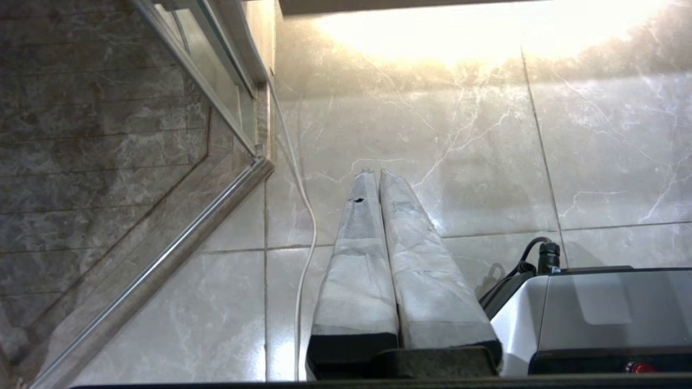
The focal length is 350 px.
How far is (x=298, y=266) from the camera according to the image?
0.656 meters

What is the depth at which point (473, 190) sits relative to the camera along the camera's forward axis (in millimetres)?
698

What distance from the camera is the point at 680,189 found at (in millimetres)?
687

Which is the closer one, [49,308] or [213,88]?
[213,88]

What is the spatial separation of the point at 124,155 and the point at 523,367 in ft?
2.482

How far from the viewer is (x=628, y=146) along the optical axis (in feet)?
2.342

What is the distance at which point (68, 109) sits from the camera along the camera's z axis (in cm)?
72.1

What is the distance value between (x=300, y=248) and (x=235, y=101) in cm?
29.2

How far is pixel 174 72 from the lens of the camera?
0.733 meters

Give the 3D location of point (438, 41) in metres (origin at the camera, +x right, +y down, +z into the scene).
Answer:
(0.223, -0.371, 0.790)

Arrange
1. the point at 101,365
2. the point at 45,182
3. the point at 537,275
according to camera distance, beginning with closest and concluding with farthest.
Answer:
the point at 537,275 < the point at 101,365 < the point at 45,182

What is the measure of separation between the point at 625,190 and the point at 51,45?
1.250 metres

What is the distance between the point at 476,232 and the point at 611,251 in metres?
0.262

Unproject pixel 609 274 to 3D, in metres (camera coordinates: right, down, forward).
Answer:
(0.327, 0.086, 0.418)

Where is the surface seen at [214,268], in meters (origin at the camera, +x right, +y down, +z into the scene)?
(-0.234, 0.121, 0.646)

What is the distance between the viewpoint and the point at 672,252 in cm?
65.8

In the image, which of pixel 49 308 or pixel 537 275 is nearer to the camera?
pixel 537 275

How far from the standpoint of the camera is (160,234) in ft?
2.084

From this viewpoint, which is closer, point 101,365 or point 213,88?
point 213,88

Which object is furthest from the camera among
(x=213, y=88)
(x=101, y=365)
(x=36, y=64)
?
(x=36, y=64)

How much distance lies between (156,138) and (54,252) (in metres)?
0.275

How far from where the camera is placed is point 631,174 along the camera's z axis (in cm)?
69.8

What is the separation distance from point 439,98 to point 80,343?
0.813 meters
